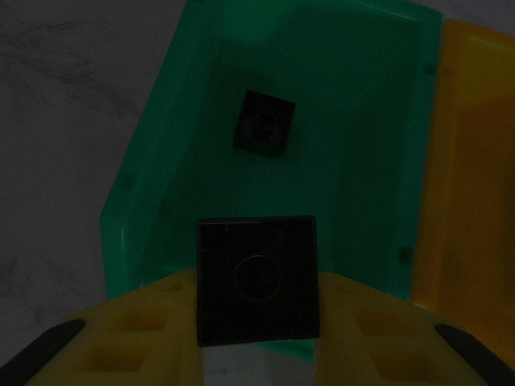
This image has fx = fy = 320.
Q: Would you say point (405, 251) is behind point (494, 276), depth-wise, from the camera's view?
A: No.
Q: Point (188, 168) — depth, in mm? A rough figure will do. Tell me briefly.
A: From the viewpoint of this photo, point (188, 168) is 191 mm away.
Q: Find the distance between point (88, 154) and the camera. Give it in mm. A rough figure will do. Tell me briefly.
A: Point (88, 154) has a depth from the camera of 196 mm.
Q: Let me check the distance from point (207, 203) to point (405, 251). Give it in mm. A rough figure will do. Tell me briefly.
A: Straight-line distance, point (207, 203) to point (405, 251): 116 mm.
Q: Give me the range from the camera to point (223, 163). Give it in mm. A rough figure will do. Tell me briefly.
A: The distance from the camera to point (223, 163) is 203 mm.
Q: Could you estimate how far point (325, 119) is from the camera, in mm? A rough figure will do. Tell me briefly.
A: From where the picture was taken, point (325, 119) is about 219 mm away.
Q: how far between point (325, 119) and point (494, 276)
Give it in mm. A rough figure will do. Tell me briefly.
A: The direct distance between point (325, 119) and point (494, 276) works out to 155 mm.
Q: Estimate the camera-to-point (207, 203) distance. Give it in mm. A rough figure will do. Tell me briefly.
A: The depth of point (207, 203) is 196 mm.
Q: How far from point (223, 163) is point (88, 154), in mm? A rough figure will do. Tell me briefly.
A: Point (223, 163) lies at a distance from point (88, 154) of about 84 mm.
